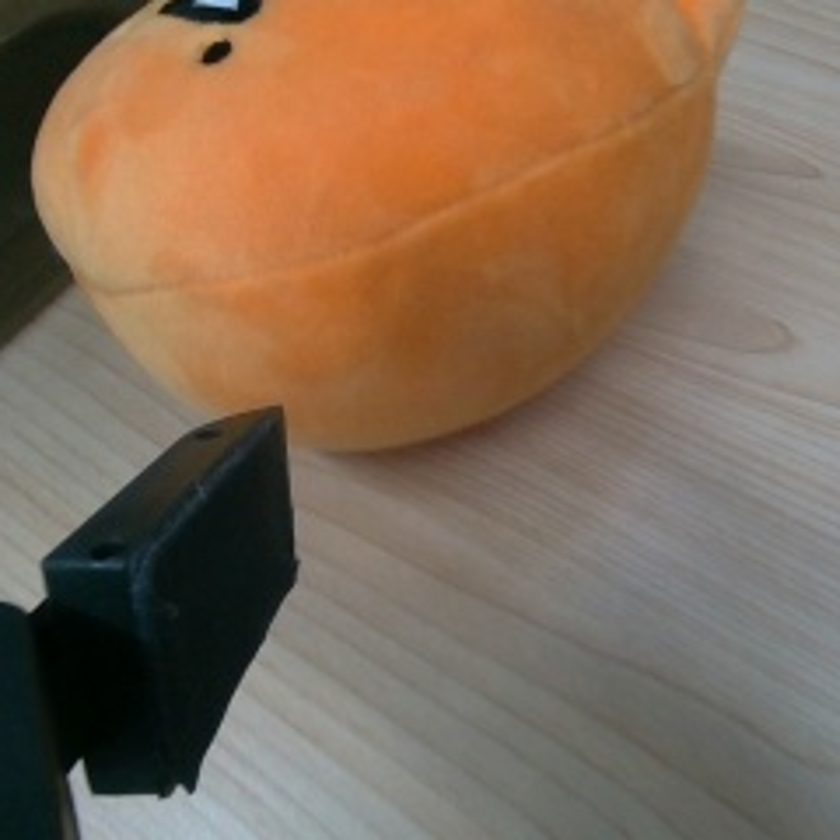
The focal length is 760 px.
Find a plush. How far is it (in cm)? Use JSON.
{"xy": [369, 187], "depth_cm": 11.7}
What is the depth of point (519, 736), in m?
0.159
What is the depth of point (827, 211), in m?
0.225
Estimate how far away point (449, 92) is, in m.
0.120
